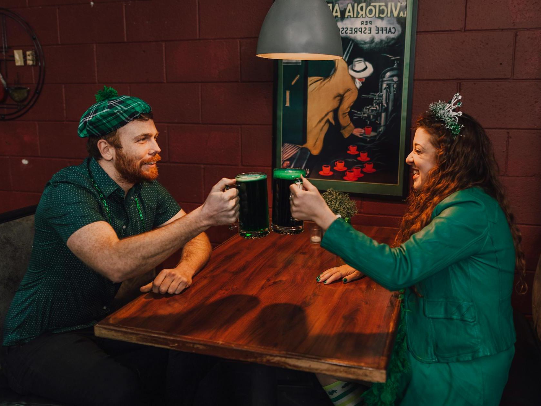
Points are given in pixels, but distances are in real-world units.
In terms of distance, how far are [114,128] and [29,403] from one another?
101cm

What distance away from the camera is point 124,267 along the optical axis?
1619mm

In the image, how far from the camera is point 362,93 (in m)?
2.51

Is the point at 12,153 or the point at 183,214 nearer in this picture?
the point at 183,214

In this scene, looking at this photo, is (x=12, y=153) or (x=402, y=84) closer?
(x=402, y=84)

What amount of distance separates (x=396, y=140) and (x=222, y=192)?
1.28 m

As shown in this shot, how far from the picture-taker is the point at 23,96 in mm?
3103

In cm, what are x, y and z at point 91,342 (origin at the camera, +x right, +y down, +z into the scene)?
(-64, 50, 176)

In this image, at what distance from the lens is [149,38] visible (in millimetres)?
2840

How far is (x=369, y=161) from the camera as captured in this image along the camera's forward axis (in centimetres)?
256

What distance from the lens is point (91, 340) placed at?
5.86 feet

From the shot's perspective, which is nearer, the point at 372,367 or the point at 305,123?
the point at 372,367

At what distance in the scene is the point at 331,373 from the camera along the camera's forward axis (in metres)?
1.17

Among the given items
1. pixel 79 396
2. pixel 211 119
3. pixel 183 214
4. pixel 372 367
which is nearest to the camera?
pixel 372 367

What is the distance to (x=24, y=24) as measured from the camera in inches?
120

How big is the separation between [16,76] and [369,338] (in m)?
2.88

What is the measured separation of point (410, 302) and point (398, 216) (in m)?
1.03

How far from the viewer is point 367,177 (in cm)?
258

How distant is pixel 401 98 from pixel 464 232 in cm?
121

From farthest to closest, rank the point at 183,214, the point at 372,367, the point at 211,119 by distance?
1. the point at 211,119
2. the point at 183,214
3. the point at 372,367

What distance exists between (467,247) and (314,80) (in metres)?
1.43

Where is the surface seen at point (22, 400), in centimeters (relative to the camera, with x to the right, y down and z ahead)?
(-83, 66, 164)

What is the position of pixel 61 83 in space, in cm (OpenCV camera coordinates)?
(-131, -75, 306)
